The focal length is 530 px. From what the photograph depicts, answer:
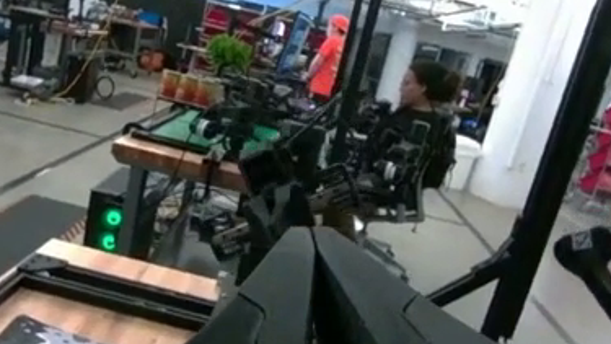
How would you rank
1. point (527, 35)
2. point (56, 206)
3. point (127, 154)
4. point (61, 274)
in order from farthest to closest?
point (527, 35)
point (56, 206)
point (127, 154)
point (61, 274)

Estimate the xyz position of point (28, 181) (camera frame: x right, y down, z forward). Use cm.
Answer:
(-192.5, 6.8, 352.7)

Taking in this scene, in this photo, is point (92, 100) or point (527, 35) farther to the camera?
point (92, 100)

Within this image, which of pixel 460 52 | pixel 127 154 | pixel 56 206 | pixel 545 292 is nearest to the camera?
pixel 127 154

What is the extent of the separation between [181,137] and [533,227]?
5.058ft

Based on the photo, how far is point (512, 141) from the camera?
5.46 meters

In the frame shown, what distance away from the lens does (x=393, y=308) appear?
0.07 meters

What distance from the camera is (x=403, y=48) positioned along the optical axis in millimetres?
5905

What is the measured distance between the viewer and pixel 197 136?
2.10 meters

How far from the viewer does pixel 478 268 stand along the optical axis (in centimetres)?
80.6

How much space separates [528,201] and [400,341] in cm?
77.7

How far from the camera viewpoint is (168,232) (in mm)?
2730

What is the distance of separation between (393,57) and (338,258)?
6066 mm

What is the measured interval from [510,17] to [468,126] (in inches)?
47.99

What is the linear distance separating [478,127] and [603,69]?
5477 millimetres

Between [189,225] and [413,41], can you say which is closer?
[189,225]

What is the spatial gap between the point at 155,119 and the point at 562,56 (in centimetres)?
432.9

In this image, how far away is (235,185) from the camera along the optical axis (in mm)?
1847

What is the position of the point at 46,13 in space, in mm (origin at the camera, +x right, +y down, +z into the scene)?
(-2820, -1720, 5497)

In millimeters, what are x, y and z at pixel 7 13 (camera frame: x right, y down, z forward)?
(-3237, -1716, 5444)

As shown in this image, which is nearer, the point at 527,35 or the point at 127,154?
the point at 127,154

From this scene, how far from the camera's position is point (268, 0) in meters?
5.76

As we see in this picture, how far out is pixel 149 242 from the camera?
2329mm
